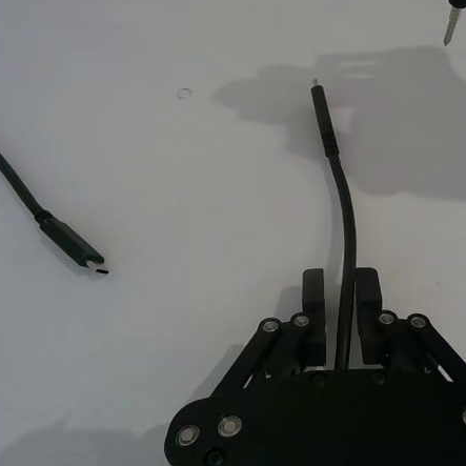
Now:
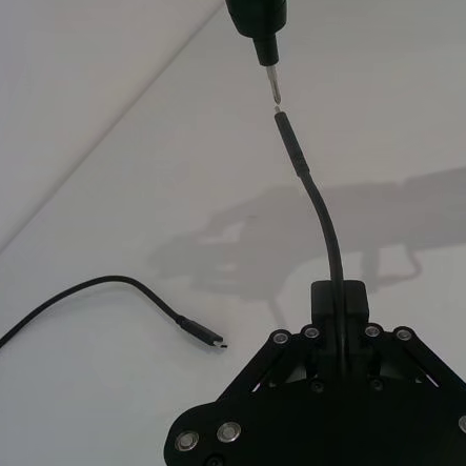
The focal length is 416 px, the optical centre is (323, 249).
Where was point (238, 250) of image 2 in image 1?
[157, 134]
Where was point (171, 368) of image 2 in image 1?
[13, 287]
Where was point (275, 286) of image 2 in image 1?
[200, 199]
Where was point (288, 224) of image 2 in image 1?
[239, 116]
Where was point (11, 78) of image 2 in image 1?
out of view
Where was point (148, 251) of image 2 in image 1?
[18, 101]
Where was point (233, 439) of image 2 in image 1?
on the gripper
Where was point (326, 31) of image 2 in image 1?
out of view
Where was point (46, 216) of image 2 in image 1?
out of view
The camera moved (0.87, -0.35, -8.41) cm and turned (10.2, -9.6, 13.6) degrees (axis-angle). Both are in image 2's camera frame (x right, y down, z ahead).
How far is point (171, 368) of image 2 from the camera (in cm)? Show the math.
Match in image 1: (13, 287)
Lens distortion: small
Without the rotation = (13, 287) rotated by (-10.2, 9.6, -13.6) degrees = (123, 417)
Shift in y = 417 - 368 = 49 px
Pixels from centre = 417 - 249 = 168 px
Depth = (focal length × move down - pixels from centre × move ahead) / shift = (416 × (-0.35) - 168 × (-8.41)) / 49 = (-145.6 - (-1412.88)) / 49 = 1267.28 / 49 = 25.9 cm
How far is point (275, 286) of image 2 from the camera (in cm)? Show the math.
Match in image 1: (200, 199)
Lens distortion: small
Without the rotation = (200, 199) rotated by (-10.2, 9.6, -13.6) degrees = (273, 294)
Shift in y = 294 - 286 = 8 px, too small to triangulate
Depth ≈ 28.3 cm
